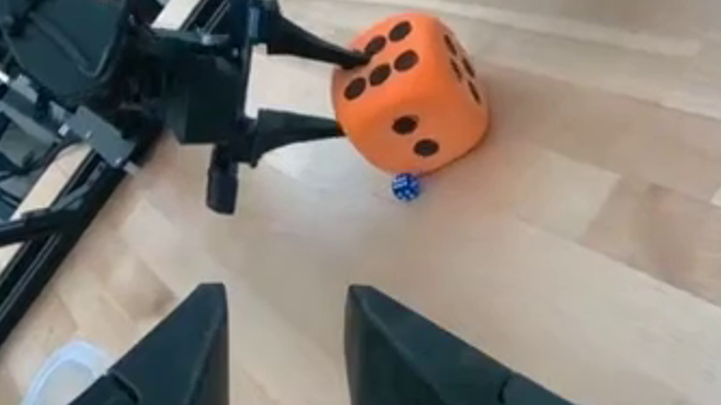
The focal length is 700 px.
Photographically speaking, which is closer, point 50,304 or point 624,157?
point 624,157

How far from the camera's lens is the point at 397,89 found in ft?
1.48

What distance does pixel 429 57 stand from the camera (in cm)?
44.8

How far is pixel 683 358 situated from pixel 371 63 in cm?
24.7

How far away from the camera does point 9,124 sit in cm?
309.8

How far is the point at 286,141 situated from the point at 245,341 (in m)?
0.15

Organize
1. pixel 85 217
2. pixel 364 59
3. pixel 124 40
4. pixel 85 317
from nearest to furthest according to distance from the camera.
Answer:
1. pixel 124 40
2. pixel 364 59
3. pixel 85 317
4. pixel 85 217

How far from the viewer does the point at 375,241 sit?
1.664ft

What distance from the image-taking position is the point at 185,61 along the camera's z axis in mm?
427

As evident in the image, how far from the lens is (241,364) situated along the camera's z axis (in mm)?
520

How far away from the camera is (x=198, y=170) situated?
683 mm

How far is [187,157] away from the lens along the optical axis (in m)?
0.70

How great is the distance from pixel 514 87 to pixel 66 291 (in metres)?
0.50

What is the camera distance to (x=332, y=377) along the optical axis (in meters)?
0.47

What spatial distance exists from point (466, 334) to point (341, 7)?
14.60 inches

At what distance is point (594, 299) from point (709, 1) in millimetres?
197

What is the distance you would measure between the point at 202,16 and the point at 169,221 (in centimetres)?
27.1

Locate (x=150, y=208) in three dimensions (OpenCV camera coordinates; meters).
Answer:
(-0.215, 0.007, 0.697)

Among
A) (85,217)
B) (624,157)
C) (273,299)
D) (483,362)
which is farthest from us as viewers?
(85,217)

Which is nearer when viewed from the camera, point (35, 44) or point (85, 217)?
point (35, 44)

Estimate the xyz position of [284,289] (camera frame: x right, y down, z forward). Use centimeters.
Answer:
(-5.9, 6.6, 53.3)

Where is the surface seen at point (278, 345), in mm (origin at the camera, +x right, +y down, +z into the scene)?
(-61, 104, 509)

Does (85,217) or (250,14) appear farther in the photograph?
(85,217)
